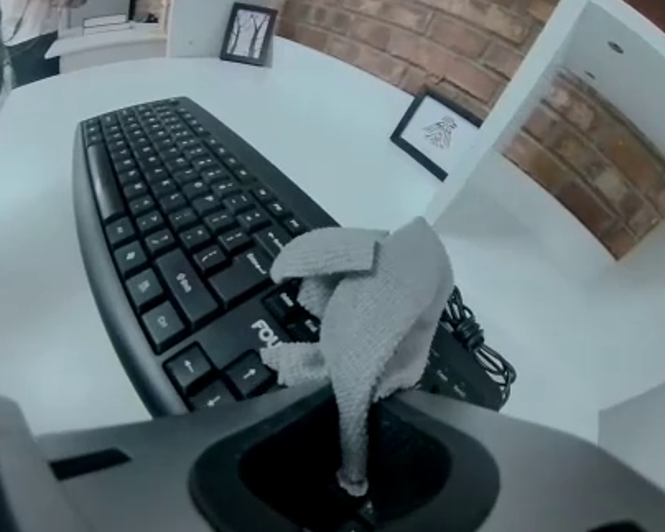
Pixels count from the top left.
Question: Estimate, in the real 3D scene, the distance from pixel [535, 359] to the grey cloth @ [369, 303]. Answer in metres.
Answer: Close to 0.200 m.

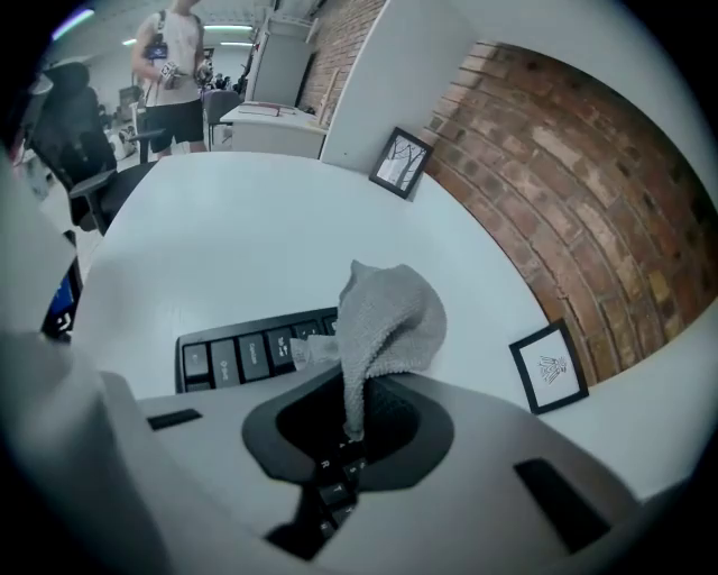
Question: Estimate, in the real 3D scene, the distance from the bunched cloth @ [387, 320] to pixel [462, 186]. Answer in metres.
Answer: Close to 0.474 m.

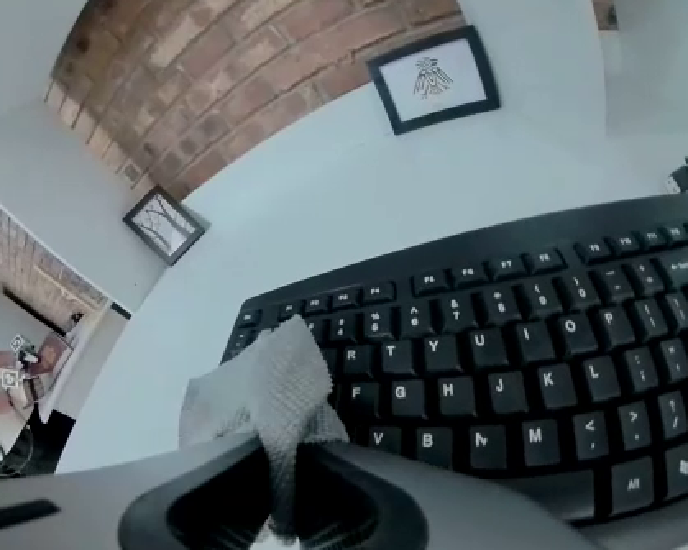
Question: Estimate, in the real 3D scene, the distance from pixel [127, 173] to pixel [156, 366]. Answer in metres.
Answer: Close to 0.576 m.

